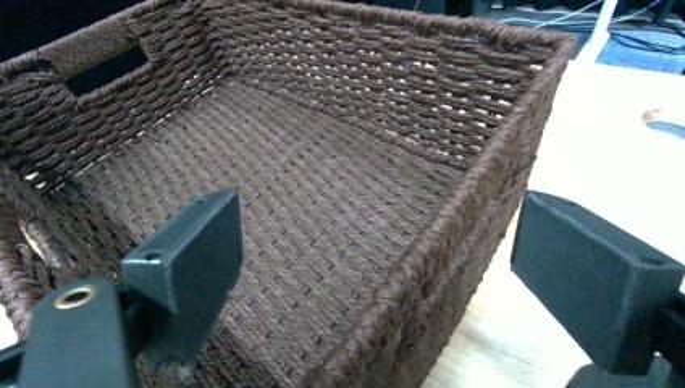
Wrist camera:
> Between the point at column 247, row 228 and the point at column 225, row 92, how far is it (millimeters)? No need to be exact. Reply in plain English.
A string stretched from the point at column 225, row 92 to the point at column 247, row 228 would measure 224 millimetres.
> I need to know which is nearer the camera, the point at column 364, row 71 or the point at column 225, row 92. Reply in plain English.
Of the point at column 364, row 71 and the point at column 225, row 92, the shallower in depth is the point at column 364, row 71.
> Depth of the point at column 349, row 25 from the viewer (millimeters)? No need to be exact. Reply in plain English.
Seen from the camera, the point at column 349, row 25 lies at a depth of 279 millimetres.
